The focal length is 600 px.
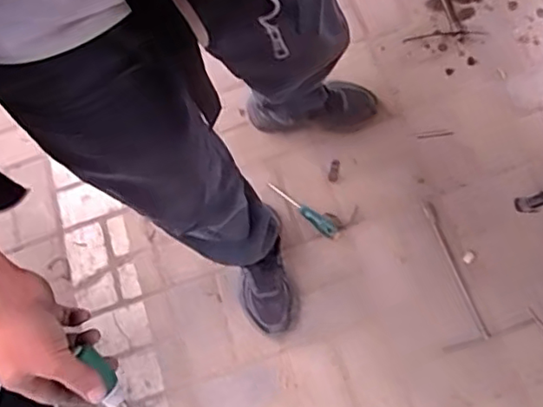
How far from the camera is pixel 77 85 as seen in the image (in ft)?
1.863

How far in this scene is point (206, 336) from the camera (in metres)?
1.223

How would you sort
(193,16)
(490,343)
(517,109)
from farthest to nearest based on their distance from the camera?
(517,109)
(490,343)
(193,16)

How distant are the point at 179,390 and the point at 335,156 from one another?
57.7 centimetres

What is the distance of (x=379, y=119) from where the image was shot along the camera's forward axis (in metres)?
1.285

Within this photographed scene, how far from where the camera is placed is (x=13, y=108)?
0.608 metres

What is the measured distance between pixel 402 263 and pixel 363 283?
0.280ft

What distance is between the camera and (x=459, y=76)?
4.204 feet

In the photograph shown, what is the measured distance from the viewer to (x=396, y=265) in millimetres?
1182

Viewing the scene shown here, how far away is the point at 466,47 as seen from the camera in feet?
4.246

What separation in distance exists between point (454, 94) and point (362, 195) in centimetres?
30.1

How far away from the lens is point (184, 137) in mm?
733

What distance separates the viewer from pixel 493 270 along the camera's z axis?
1.156 metres

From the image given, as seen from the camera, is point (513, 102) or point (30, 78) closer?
point (30, 78)

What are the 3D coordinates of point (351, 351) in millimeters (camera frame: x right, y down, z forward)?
(155, 285, 1153)

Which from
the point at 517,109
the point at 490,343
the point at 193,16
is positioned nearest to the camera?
the point at 193,16

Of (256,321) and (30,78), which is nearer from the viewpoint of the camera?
(30,78)

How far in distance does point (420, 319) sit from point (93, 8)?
0.882 meters

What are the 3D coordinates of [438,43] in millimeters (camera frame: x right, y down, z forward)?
(371, -354, 1314)

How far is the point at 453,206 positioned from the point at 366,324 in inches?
11.72

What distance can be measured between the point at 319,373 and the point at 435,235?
1.166 ft

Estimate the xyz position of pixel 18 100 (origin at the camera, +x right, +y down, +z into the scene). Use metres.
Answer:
(-0.249, -0.102, 0.593)

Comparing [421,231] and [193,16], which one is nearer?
[193,16]
